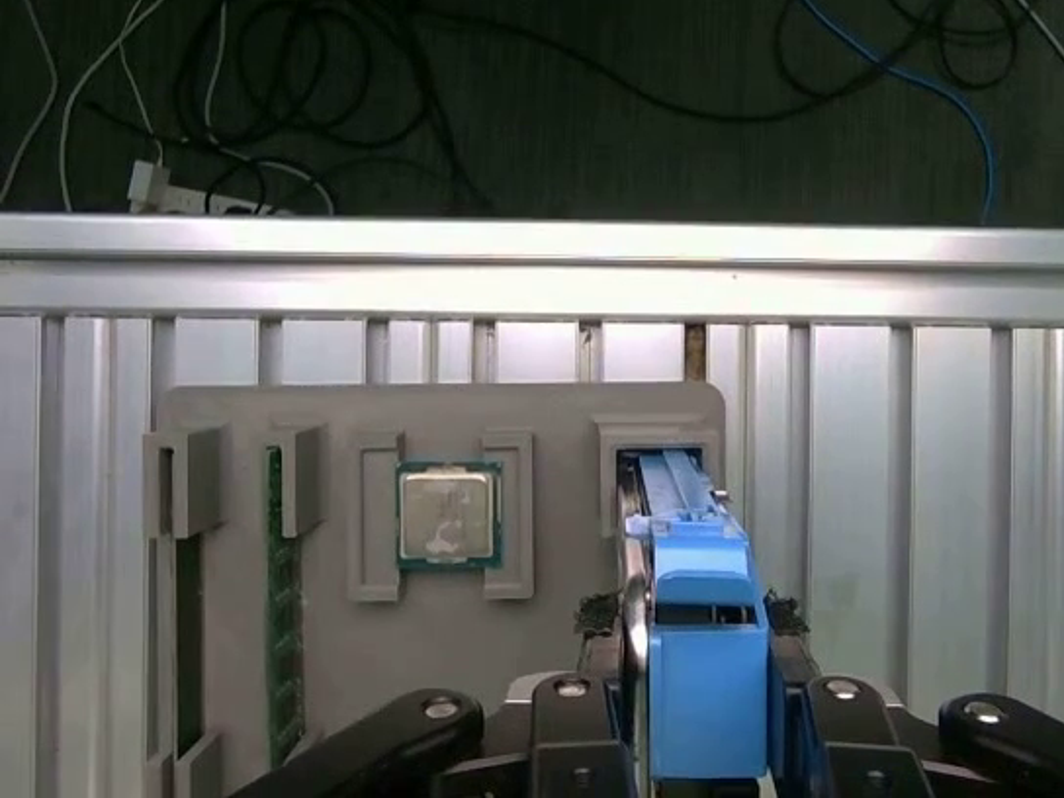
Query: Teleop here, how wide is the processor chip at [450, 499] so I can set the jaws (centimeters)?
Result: 3.4
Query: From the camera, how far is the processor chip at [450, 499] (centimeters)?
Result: 27.1
